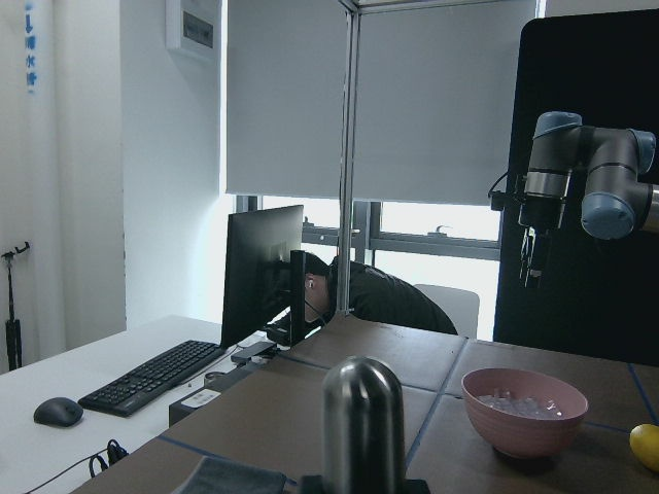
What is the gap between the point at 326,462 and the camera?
0.13 metres

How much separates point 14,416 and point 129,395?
0.25m

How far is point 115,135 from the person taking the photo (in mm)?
2276

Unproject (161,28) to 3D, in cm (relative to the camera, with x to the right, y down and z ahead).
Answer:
(-88.1, -115.8, 249.7)

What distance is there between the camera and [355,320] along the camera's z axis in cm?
156.6

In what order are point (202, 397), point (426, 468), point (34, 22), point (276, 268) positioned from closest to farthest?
point (426, 468), point (202, 397), point (276, 268), point (34, 22)

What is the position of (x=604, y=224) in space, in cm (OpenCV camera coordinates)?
(44.3, -4.0, 77.1)

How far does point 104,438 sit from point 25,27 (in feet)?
7.05

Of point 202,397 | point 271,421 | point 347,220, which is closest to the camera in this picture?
point 271,421

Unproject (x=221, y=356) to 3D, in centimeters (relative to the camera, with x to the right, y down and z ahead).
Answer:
(-32.7, 32.3, 144.9)

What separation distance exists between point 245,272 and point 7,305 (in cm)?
191.5

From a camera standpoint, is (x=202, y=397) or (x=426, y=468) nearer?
(x=426, y=468)

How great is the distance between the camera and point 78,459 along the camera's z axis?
3.056ft

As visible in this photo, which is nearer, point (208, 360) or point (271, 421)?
point (271, 421)

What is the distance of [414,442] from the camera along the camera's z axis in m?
0.83

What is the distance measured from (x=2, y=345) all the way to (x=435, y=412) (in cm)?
241.6

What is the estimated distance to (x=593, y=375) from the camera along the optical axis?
44.03 inches

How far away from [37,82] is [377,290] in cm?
191.5

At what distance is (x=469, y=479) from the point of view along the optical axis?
0.73 meters

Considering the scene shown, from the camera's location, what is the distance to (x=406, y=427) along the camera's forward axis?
878 millimetres

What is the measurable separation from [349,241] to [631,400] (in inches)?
33.28

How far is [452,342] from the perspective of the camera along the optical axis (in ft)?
4.42

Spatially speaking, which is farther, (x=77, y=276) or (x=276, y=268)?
(x=77, y=276)
